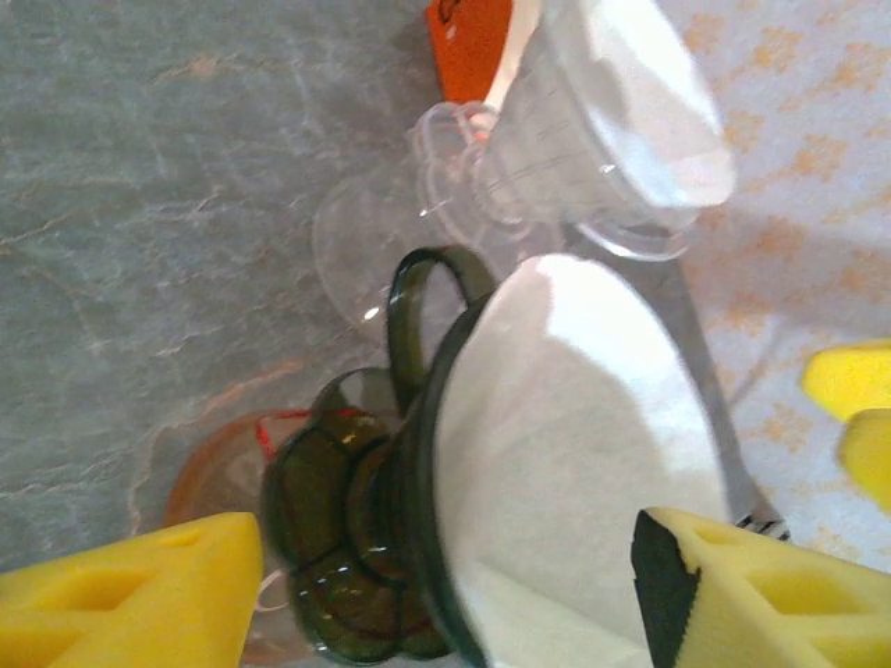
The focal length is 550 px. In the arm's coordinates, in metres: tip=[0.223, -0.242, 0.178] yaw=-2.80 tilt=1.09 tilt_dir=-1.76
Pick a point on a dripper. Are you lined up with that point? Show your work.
Dripper: at (348, 543)
Where the gripper would land if it went straight down: (421, 539)
Error right in the image ≈ 0.031 m (as if seen from straight overhead; perspective puts the point's pixel left of the landing spot)
Error up in the image ≈ 0.004 m
Image right, in the arm's axes = (cos(yaw), sin(yaw)) = (cos(-2.80), sin(-2.80)) = (-0.942, -0.335)
Image up, in the arm's axes = (-sin(yaw), cos(yaw)) = (0.335, -0.942)
Move = error right × image right + error up × image up = 0.031 × (-0.942, -0.335) + 0.004 × (0.335, -0.942) = (-0.028, -0.014) m
Target = tip + move = (0.223, -0.242) + (-0.028, -0.014) = (0.195, -0.256) m
Length of the move = √((-0.028)² + (-0.014)²) = 0.031 m
Lined up (within 0.02 m)? 0.031 ≥ 0.02, so no
